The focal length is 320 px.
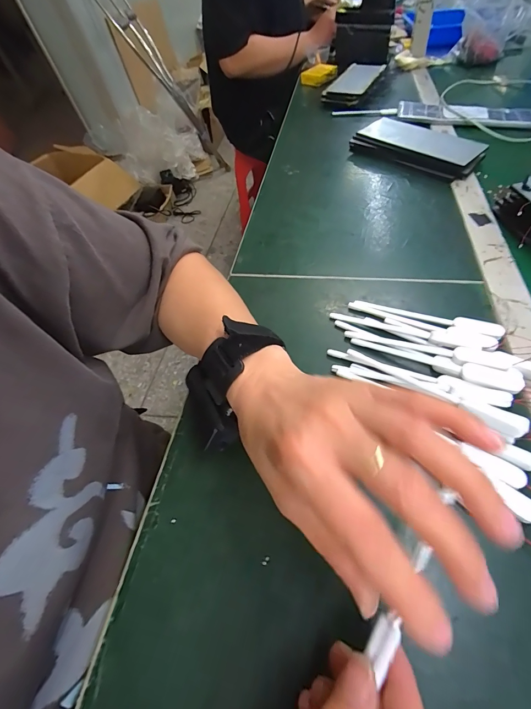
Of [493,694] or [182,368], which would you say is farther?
[182,368]

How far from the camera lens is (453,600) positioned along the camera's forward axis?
20.8 centimetres

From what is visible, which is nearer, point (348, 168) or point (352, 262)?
point (352, 262)

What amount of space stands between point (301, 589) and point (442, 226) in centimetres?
41.1

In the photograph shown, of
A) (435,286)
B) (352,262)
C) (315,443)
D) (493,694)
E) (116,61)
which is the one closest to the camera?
(315,443)

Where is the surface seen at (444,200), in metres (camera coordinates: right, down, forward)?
(0.261, -0.227, 0.401)

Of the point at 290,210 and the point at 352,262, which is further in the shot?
the point at 290,210

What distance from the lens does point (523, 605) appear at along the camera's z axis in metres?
0.199

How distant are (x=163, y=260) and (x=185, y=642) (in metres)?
0.273

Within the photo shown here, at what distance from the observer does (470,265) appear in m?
0.333

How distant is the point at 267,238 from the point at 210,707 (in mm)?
408

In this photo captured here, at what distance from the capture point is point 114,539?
1.058 feet

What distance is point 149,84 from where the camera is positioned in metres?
1.665

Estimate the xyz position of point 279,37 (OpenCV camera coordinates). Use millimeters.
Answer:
(42, -897, 770)

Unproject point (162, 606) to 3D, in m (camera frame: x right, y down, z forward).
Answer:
(-0.062, 0.156, 0.242)

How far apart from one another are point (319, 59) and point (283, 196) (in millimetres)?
634

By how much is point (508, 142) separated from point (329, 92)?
371mm

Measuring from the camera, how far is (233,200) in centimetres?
158.5

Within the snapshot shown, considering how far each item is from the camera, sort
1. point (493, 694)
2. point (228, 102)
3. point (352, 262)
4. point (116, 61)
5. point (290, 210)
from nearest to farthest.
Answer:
point (493, 694) < point (352, 262) < point (290, 210) < point (228, 102) < point (116, 61)

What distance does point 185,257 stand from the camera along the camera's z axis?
1.075 feet

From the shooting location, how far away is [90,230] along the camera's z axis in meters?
0.243

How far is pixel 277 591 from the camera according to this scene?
0.770ft

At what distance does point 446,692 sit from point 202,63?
285.3 cm
